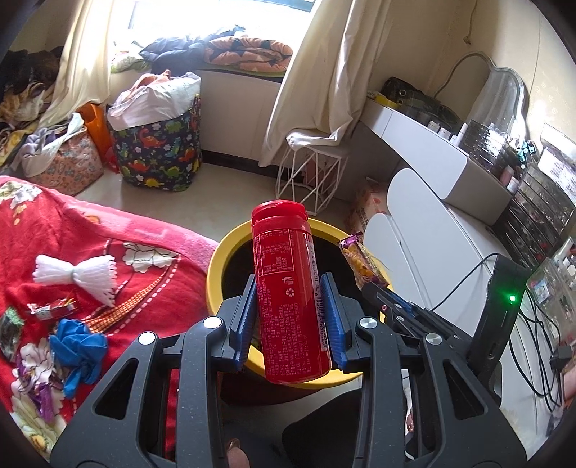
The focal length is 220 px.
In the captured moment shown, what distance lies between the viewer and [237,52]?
37.48 inches

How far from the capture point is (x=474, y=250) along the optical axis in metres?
0.338

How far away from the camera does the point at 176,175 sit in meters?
1.054

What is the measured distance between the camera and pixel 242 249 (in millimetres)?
319

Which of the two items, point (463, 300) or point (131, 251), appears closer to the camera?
point (131, 251)

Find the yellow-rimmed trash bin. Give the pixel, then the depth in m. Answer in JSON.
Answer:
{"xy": [220, 259], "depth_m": 0.269}

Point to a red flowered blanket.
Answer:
(54,234)

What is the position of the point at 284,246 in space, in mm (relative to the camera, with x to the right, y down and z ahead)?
(-2, 8, 105)

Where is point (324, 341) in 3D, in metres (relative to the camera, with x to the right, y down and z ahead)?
(0.017, 0.051, 0.091)

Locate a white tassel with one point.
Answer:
[77,272]

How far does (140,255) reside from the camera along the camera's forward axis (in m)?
0.247

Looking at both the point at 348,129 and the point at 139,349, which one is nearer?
the point at 139,349

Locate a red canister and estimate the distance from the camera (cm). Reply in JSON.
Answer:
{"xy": [288, 288], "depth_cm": 9.8}

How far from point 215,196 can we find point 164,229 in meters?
0.937

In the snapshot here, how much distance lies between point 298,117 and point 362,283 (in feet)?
3.569

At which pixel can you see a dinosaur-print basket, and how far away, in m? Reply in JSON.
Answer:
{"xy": [158, 155], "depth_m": 0.909}

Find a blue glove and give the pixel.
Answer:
[77, 347]

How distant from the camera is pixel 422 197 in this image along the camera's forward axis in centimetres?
54.2

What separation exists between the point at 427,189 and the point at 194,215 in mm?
1011

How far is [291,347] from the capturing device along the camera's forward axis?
0.283ft

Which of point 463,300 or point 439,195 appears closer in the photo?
point 463,300

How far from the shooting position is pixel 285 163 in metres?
1.286

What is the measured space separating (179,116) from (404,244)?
106.1 cm
